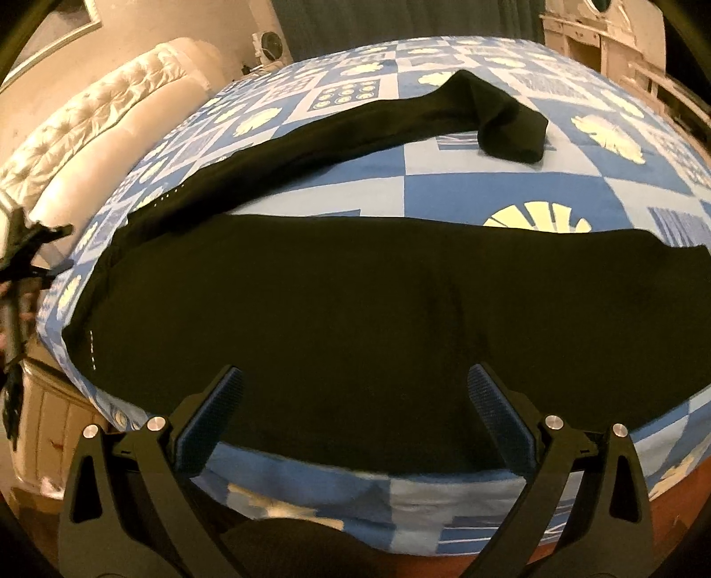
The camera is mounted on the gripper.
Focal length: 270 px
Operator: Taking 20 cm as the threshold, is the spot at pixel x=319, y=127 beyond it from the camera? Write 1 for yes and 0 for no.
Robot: 1
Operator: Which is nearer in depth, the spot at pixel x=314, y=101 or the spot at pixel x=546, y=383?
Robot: spot at pixel x=546, y=383
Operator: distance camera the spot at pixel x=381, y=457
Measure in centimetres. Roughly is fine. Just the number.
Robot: 12
